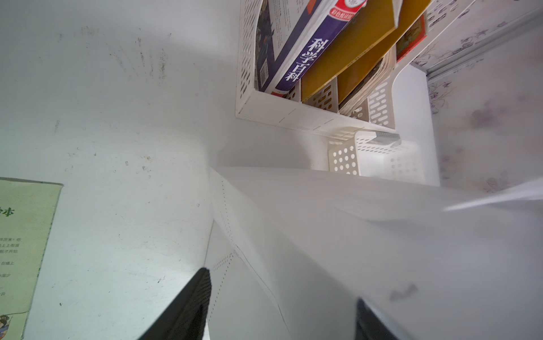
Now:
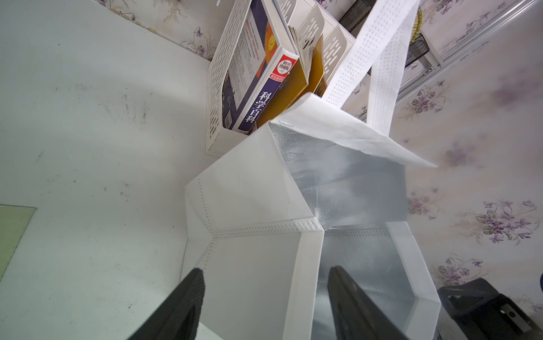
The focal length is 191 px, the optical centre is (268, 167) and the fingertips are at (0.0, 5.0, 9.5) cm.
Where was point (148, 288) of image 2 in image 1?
[174, 266]
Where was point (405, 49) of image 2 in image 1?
out of view
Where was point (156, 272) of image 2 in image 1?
[182, 251]
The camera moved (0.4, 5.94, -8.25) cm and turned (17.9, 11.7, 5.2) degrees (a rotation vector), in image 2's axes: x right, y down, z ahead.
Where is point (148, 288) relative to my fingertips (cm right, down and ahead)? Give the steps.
Same point in image 1: (174, 266)
Lens distortion: small
With the camera's turn undone = (174, 266) rotated by (-17.9, -11.7, -5.2) degrees = (97, 403)
Parallax in y = 403 − 288 = 115 px
Pixels from centre = 403 − 167 = 236 px
Depth = (focal length × move down − pixels from centre × move ahead) / parallax = (191 × 5.94 − 236 × (-8.25)) / 115 = (1134.54 − (-1947)) / 115 = 3081.54 / 115 = 26.8 cm
Right of the camera ≈ -16.9 cm
Down from the camera ≈ 15.9 cm
Offset = (right, down, depth) − fingertips = (-16.9, 15.9, 26.8) − (0.0, 5.0, 9.5) = (-16.9, 10.9, 17.3) cm
Between the fingers? no
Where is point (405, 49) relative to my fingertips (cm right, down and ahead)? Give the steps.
Same point in image 1: out of view, so can't triangulate
Estimated depth ≈ 15.8 cm
Right of the camera ≈ 11.4 cm
Down from the camera ≈ -9.2 cm
Offset = (right, down, depth) − fingertips = (11.4, -9.2, 15.8) − (0.0, 5.0, 9.5) = (11.4, -14.2, 6.3) cm
Between the fingers? no
